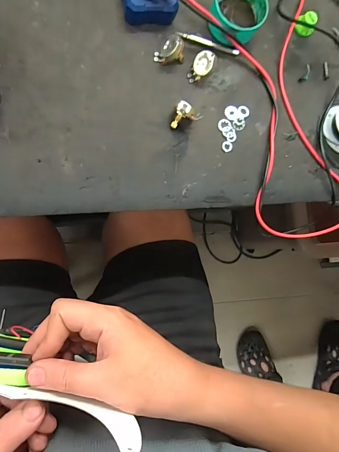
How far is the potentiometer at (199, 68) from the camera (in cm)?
32.6
